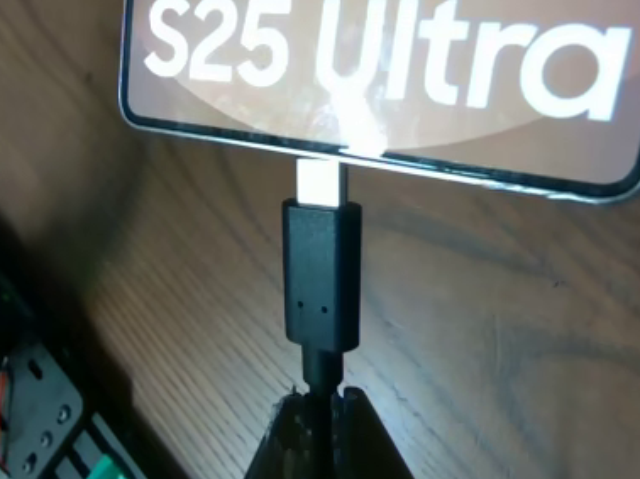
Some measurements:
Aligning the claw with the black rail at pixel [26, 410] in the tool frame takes 16.2 cm left and 14.8 cm down.
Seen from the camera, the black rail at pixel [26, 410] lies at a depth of 31.2 cm.
